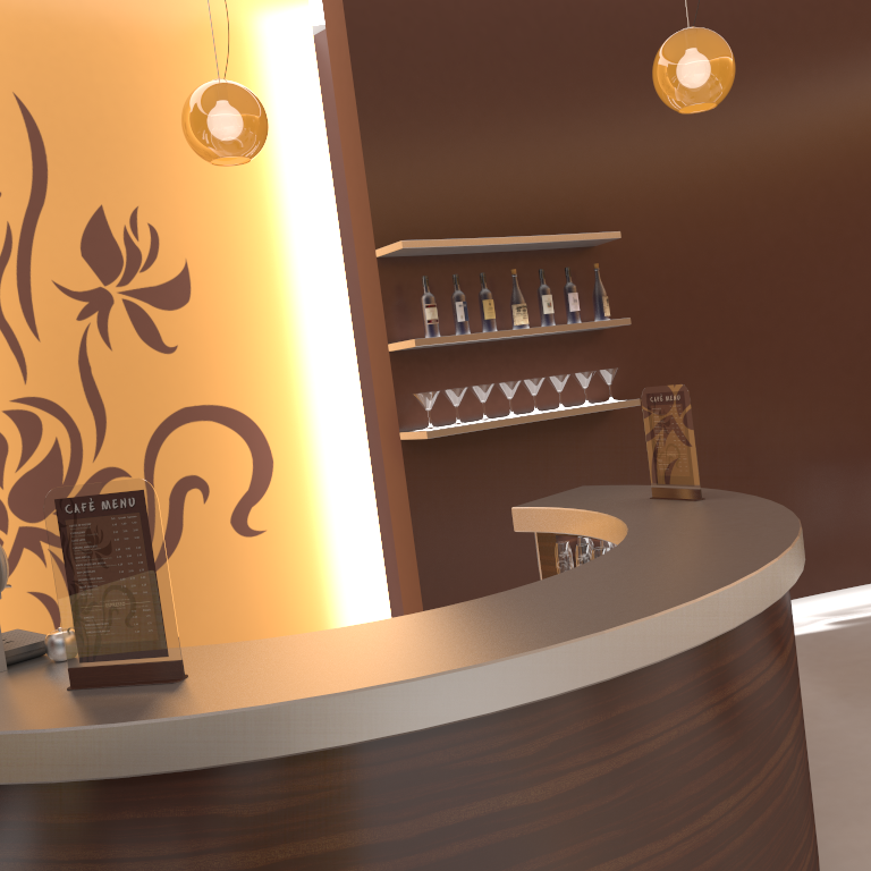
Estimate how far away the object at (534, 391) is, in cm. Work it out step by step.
Edge pixels: (533, 378), (537, 413)
Real span ≈ 17.6 cm
Span in the image = √((537 − 533)² + (413 − 378)²) = 35 px
Focal length ≈ 1010 px
Distance from the camera = focal length × real span / span in the image = 1010 × 17.6 / 35 = 507.9 cm
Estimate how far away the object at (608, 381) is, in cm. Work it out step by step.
Edge pixels: (612, 368), (609, 402)
Real span ≈ 18.1 cm
Span in the image = √((612 − 609)² + (402 − 368)²) = 34 px
Distance from the camera = focal length × real span / span in the image = 1010 × 18.1 / 34 = 537.7 cm
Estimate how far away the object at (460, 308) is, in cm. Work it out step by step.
Edge pixels: (455, 274), (463, 334)
Real span ≈ 29.4 cm
Span in the image = √((463 − 455)² + (334 − 274)²) = 61 px
Distance from the camera = focal length × real span / span in the image = 1010 × 29.4 / 61 = 486.8 cm
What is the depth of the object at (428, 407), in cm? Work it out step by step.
Edge pixels: (428, 391), (428, 428)
Real span ≈ 17.7 cm
Span in the image = 428 − 391 = 37 px
Distance from the camera = focal length × real span / span in the image = 1010 × 17.7 / 37 = 483.2 cm
